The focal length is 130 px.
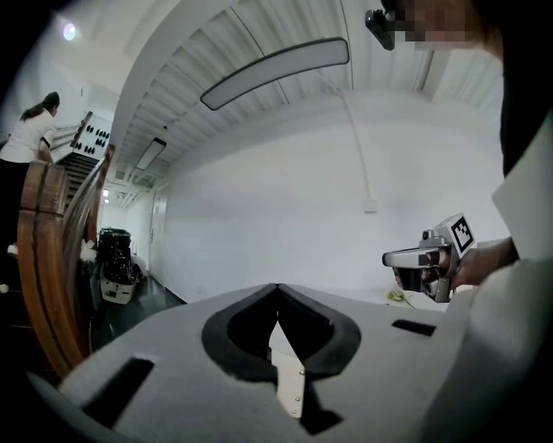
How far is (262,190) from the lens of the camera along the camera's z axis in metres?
1.188

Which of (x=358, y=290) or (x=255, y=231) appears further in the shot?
(x=255, y=231)

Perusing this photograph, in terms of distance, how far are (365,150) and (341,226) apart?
0.639 m

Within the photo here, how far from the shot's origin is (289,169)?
109.7 cm

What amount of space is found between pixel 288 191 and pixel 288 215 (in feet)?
0.681

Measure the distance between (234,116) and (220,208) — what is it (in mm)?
1217

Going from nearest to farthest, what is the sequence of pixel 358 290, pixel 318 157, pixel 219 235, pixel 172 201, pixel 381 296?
pixel 381 296 → pixel 358 290 → pixel 318 157 → pixel 219 235 → pixel 172 201

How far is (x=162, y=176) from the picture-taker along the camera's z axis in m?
2.431

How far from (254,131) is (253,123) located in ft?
0.539

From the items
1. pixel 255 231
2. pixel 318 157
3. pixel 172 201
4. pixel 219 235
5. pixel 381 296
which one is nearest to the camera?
pixel 381 296

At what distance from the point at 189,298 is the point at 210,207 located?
1.359 meters

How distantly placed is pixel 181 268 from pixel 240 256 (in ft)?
3.979

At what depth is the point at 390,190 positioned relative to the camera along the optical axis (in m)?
0.754

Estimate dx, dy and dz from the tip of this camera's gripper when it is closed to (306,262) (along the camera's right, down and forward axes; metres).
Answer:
(0.215, 0.266, 0.843)

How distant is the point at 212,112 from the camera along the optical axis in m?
1.283

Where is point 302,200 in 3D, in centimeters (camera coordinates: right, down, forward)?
(20.6, -16.3, 102.0)

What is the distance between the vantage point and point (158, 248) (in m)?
2.100

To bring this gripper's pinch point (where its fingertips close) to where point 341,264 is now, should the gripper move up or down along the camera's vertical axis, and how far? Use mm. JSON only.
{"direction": "down", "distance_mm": 258}

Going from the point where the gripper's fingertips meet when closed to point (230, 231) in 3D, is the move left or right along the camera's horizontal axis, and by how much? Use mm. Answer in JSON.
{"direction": "left", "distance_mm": 488}

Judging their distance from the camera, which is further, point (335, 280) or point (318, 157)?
point (318, 157)

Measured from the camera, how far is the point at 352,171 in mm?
881

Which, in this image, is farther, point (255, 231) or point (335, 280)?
point (255, 231)

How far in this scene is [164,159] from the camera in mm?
2127

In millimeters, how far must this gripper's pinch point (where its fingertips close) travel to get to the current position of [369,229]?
935

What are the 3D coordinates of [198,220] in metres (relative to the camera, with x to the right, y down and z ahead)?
(-1.025, -0.006, 1.549)

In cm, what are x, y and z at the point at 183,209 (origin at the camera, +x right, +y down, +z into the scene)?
(-143.6, -16.7, 175.3)

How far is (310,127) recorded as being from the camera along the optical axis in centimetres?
105.8
